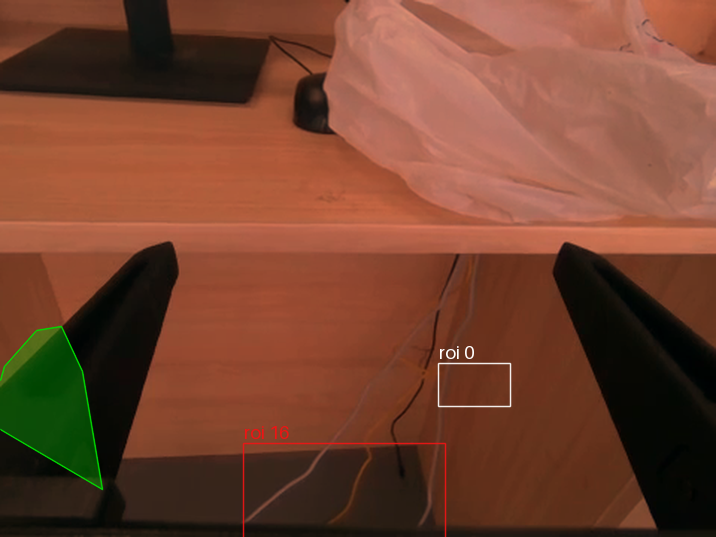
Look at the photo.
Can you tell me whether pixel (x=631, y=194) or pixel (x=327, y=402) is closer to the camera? pixel (x=631, y=194)
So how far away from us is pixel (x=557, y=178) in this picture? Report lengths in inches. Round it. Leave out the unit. 11
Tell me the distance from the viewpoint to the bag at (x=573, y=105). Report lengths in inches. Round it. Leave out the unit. 10
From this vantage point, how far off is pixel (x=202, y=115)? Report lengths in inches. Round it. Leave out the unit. 15
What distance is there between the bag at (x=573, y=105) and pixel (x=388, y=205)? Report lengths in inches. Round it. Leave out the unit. 4
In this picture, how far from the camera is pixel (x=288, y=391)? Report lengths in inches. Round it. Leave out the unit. 40
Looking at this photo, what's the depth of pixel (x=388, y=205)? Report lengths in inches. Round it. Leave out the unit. 12
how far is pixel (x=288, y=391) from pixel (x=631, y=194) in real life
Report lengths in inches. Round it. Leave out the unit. 35
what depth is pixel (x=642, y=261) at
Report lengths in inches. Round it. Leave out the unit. 19
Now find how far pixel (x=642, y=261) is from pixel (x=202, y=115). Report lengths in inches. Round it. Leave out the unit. 17
